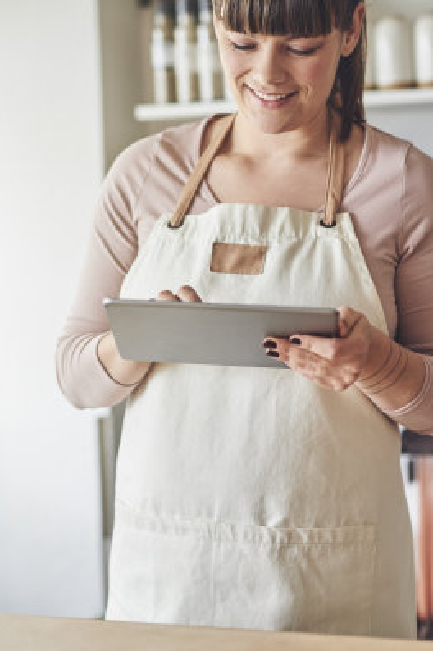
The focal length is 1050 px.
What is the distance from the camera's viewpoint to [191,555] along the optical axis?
52.2 inches

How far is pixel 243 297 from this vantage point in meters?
1.37

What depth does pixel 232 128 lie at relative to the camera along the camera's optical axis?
1.49 metres

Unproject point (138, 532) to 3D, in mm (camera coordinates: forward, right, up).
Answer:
(1360, -99, -263)

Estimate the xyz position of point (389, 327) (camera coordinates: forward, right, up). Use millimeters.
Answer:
(1374, 228, -2)

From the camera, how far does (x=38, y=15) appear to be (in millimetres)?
2775

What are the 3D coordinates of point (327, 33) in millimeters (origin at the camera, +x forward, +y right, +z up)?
(1321, 142, 375)

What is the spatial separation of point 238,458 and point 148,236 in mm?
334

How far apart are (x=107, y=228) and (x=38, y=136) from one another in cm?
142

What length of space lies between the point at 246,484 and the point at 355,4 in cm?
66

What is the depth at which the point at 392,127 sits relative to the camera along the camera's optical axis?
111 inches

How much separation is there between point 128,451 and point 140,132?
1721mm

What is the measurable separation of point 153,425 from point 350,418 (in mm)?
254

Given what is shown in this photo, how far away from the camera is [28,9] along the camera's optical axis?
2.78 m

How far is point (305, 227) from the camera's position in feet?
4.54

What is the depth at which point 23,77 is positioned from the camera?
280 centimetres

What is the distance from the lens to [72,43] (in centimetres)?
275

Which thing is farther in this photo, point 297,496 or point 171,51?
point 171,51

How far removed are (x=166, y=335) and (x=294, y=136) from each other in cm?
40

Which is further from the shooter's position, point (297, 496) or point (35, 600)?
point (35, 600)

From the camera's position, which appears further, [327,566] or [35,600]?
[35,600]
